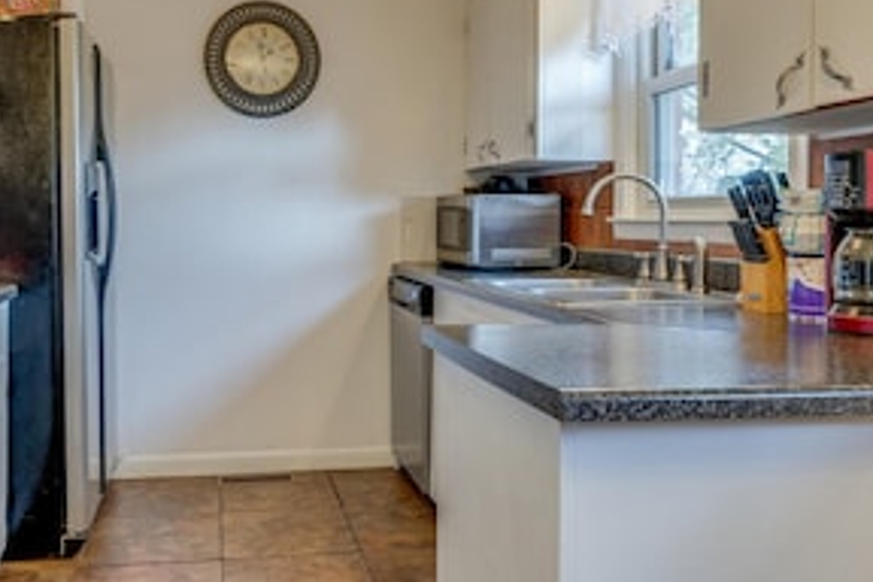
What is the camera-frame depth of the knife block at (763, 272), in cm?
197.9
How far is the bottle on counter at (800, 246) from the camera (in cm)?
180.7
